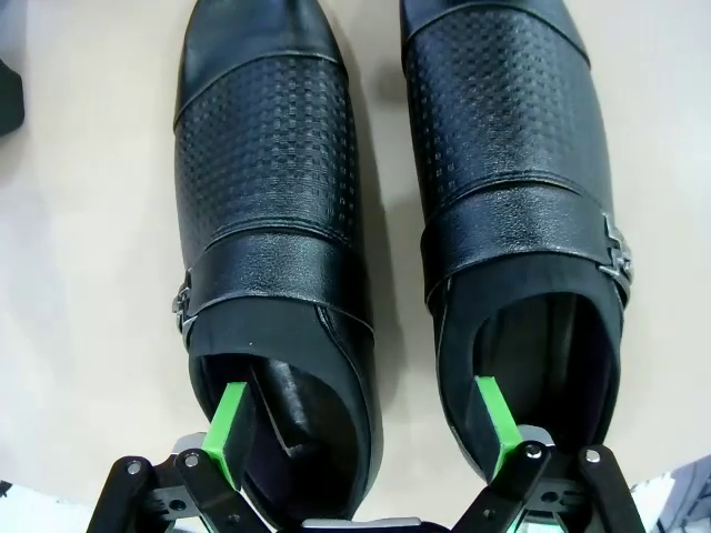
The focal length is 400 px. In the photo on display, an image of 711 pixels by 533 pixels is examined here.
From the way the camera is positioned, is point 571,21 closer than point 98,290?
Yes

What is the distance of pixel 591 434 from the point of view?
5.07 inches

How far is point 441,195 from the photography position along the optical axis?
13.6 centimetres

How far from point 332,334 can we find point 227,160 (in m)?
0.076

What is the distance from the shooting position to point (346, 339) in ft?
0.392

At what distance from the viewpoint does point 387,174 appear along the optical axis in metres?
0.195

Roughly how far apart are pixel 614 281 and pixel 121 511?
0.516 ft

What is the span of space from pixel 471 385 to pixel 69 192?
0.828ft

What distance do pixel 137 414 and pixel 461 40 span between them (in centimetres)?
30.8

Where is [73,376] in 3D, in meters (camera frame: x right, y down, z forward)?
(-0.220, 0.079, 0.257)

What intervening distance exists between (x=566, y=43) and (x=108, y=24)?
24.4 centimetres

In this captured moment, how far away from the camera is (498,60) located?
12.9 cm

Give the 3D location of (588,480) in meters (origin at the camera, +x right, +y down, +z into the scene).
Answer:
(0.056, 0.049, 0.077)

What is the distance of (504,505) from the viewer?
0.076 meters

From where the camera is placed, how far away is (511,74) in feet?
0.418

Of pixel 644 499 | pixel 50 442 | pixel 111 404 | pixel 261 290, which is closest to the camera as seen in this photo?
pixel 261 290

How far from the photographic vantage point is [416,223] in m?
0.201

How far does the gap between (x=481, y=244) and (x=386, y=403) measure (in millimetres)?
147

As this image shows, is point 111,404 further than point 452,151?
Yes

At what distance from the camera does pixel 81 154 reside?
0.201 meters

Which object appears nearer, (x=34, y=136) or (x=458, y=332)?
(x=458, y=332)

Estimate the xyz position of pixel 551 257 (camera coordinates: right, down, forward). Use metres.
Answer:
(0.060, -0.006, 0.113)

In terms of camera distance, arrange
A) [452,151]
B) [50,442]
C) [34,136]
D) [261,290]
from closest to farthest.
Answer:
[261,290] < [452,151] < [34,136] < [50,442]
